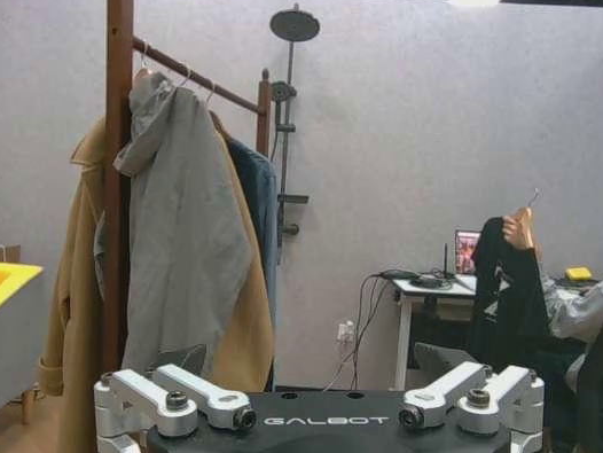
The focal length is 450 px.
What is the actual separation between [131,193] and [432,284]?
5.175 feet

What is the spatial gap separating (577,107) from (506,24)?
586mm

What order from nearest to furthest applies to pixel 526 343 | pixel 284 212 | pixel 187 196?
pixel 187 196 → pixel 526 343 → pixel 284 212

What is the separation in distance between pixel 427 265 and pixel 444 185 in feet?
1.481

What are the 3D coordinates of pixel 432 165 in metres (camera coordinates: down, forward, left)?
(-0.329, 2.500, -0.716)

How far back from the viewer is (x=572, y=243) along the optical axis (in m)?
2.521

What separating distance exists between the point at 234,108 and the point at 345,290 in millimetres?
1169

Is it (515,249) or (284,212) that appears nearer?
(515,249)

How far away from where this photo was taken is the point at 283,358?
8.222 ft

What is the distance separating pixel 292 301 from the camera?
2.535 m

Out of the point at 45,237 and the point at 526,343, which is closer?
the point at 526,343

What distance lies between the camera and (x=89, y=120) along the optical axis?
2454 mm

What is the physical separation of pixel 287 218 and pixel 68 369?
1.563m

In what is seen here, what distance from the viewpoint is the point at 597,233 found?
8.262ft

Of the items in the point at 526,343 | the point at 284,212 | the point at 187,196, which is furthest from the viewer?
the point at 284,212

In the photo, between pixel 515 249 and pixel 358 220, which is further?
pixel 358 220

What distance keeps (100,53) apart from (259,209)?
193.2 centimetres

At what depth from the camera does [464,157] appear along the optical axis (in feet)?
8.194

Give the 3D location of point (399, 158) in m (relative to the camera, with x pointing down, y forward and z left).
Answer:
(-0.367, 2.498, -0.534)

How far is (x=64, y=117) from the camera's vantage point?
8.177ft

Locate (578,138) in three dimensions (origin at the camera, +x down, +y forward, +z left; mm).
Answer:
(-477, 2492, -1499)

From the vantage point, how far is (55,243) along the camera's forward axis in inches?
99.05

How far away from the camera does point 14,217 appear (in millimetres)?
2517
